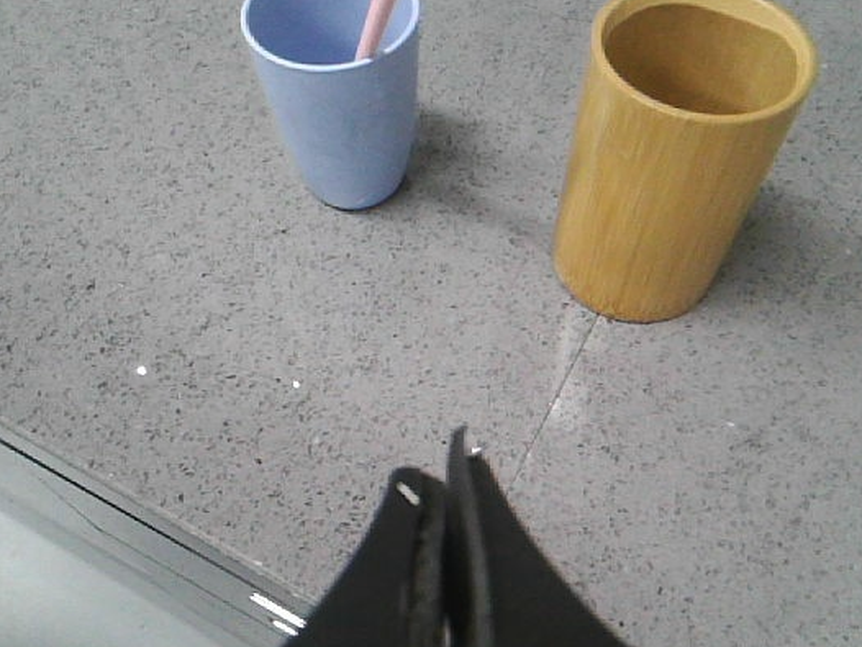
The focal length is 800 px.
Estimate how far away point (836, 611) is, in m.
0.314
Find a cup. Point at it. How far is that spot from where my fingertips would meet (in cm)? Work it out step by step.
Where the fingertips would meet: at (448, 526), depth ≈ 11.7 cm
Cup: at (346, 112), depth ≈ 35.5 cm
Forward = object depth - fingertip depth = 35.5 - 11.7 = 23.8 cm
Right of the fingertips ≈ -3.9 cm
Down from the fingertips ≈ -11.7 cm
Distance = √(forward² + right² + down²) = √(23.8² + (-3.9)² + (-11.7)²) = 26.8 cm
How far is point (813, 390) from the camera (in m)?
0.366
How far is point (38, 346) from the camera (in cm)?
38.9
